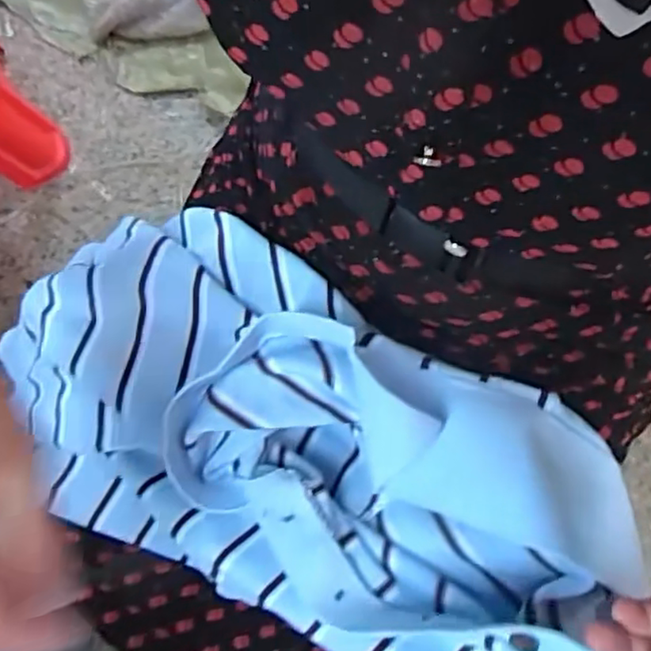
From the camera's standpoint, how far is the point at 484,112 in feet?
0.635

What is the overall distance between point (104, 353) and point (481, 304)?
24.0 cm

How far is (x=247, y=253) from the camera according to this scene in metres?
0.398

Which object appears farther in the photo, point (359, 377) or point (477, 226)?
point (359, 377)

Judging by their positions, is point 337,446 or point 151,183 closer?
point 337,446

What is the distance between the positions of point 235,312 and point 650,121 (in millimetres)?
283

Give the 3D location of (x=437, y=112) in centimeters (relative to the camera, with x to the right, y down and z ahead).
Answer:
(3.9, -7.4, 20.3)

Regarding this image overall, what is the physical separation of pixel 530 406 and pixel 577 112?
0.202 metres

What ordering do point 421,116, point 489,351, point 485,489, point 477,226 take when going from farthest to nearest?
point 489,351 → point 485,489 → point 477,226 → point 421,116

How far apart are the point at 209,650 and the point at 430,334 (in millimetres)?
253

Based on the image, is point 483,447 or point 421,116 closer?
point 421,116

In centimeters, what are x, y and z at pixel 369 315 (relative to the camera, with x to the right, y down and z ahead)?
(2.9, -0.7, 38.3)

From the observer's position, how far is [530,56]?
6.71 inches

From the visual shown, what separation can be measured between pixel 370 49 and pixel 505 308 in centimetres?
16.3

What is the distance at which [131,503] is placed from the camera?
0.453 m

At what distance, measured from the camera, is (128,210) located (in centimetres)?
118.0

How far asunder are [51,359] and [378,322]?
0.206 m

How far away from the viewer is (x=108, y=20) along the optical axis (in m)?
1.299

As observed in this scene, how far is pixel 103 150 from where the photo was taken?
124.0 cm

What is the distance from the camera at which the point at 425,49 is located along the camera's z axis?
0.188 m

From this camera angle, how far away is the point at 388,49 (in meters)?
0.198

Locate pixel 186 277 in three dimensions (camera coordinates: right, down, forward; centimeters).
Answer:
(-8.2, -3.1, 39.8)

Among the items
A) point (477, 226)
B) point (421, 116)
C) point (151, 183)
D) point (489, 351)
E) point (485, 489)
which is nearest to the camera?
point (421, 116)
